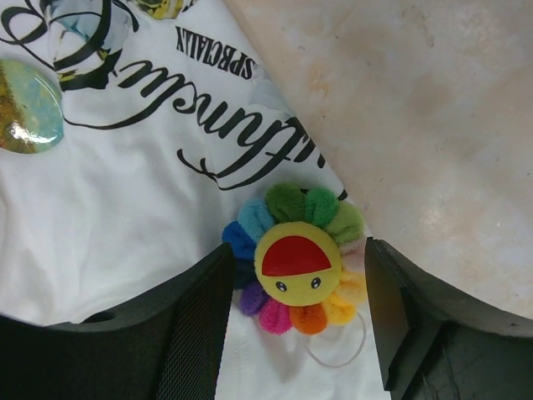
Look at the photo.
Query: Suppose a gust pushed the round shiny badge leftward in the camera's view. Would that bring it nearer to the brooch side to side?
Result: No.
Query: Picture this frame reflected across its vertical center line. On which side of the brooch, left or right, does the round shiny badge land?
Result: Right.
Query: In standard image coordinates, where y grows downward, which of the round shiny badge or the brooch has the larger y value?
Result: The brooch.
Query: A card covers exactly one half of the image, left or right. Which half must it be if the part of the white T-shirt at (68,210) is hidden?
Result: Left.
